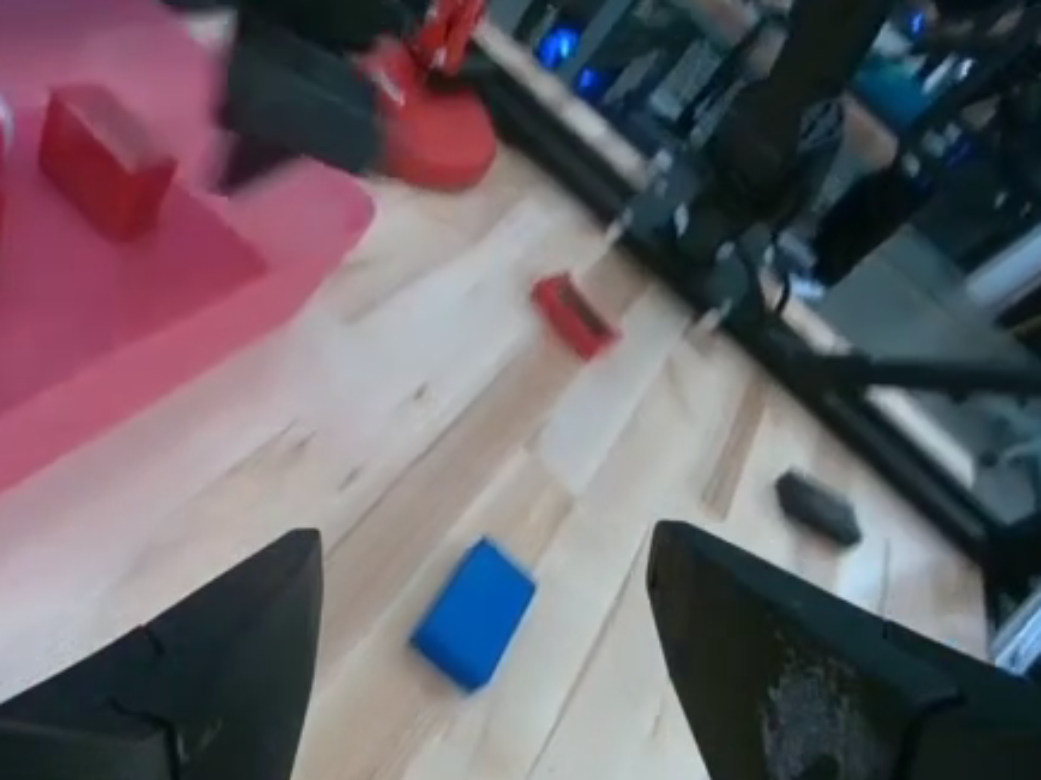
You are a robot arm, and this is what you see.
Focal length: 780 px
An arrow drawn on the photo from the red block at x=109, y=166 to the blue block at x=464, y=632 points which way horizontally, right or left?
=> right
If the arm slides the red block at x=109, y=166 to the left in the image, does that move it away from or toward the blue block at x=464, y=632?
=> away from
